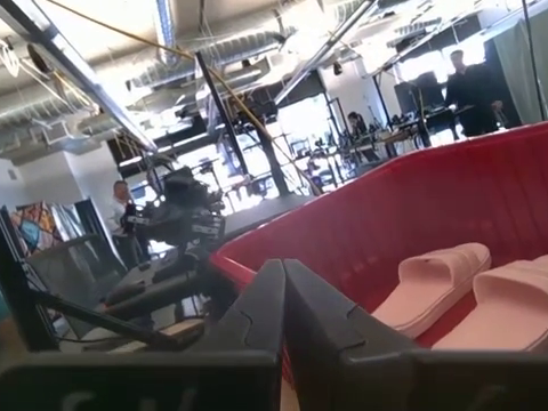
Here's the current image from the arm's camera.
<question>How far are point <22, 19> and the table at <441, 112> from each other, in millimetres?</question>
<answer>Roughly 4658 mm</answer>
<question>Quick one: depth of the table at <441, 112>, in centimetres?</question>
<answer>Roughly 493.0 cm</answer>
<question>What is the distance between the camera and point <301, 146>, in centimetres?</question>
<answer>Roughly 572.0 cm</answer>
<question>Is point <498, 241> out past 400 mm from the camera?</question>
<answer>Yes</answer>
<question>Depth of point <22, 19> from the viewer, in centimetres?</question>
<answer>Roughly 190.1 cm</answer>
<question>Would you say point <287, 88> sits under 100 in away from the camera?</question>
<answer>No</answer>
